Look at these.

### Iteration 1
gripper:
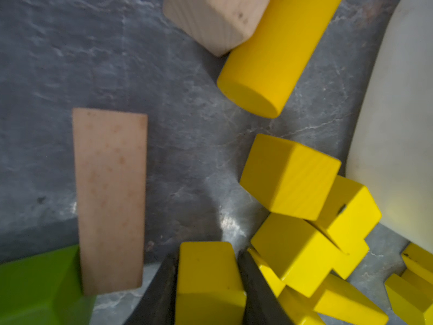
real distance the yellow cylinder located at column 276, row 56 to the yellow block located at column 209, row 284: 3.3 in
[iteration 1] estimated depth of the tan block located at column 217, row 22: 2.3 in

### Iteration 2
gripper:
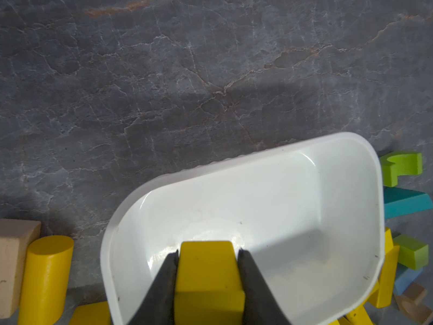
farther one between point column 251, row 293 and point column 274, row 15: point column 274, row 15

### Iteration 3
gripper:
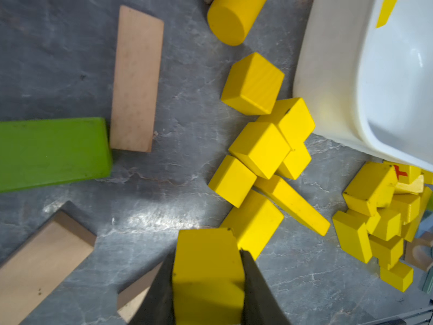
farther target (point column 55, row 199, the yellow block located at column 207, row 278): point column 55, row 199
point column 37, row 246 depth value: 3.8 in
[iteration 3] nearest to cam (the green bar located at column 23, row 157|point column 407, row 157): the green bar located at column 23, row 157
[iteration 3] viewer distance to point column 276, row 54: 6.5 in

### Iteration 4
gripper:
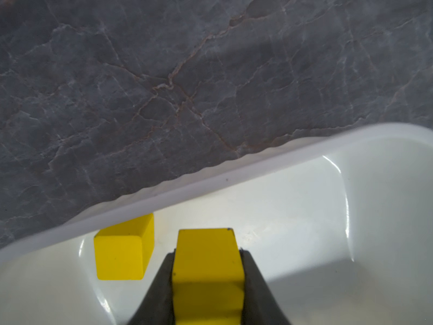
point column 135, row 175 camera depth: 5.4 in
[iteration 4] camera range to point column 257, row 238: 6.1 in
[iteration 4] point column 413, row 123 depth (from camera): 6.0 in
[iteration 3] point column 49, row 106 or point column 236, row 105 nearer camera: point column 49, row 106
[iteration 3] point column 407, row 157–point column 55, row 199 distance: 10.2 in
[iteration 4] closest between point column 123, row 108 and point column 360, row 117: point column 123, row 108
